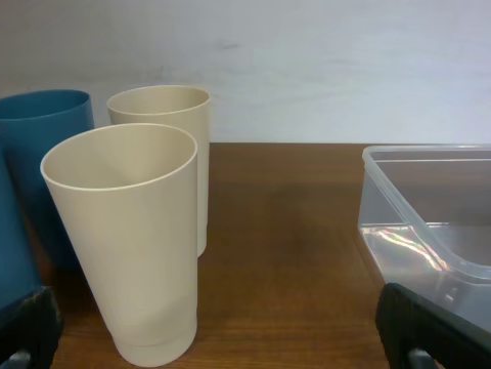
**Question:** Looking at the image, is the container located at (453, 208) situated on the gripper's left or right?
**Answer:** right

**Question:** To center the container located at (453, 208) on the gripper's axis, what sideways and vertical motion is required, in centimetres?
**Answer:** right 27.1 and down 12.2

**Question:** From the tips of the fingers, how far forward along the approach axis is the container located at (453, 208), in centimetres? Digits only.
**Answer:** 26.5

